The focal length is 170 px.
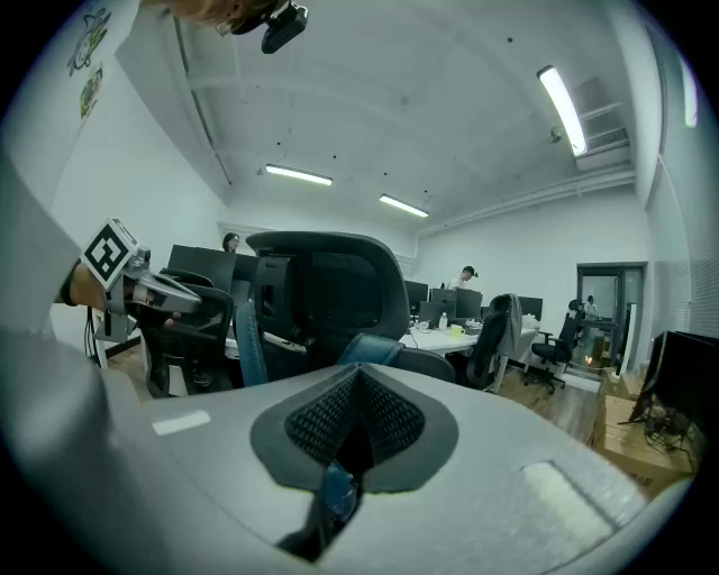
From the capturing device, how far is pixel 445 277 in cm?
359.4

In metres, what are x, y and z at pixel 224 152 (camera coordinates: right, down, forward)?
(-2.597, -2.492, 2.235)

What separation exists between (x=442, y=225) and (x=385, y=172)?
5.915 ft

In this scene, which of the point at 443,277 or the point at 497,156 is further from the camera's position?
the point at 443,277

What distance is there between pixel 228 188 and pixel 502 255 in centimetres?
588.7

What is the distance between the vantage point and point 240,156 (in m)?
2.434

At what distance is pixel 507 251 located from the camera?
2343 millimetres

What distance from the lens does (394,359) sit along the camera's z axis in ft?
0.691

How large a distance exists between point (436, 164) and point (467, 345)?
286.3cm

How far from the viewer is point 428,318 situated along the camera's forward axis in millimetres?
1628

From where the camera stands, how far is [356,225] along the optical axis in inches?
157.69

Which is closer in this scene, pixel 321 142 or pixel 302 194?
pixel 321 142

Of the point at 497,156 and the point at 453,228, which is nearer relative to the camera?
the point at 497,156

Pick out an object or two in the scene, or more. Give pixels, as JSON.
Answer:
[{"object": "chair", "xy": [327, 293]}]

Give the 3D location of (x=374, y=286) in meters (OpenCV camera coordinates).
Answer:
(0.022, 0.007, 0.256)

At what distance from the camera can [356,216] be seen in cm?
399.1

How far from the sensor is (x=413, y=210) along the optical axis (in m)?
3.137

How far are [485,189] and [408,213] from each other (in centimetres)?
209.5
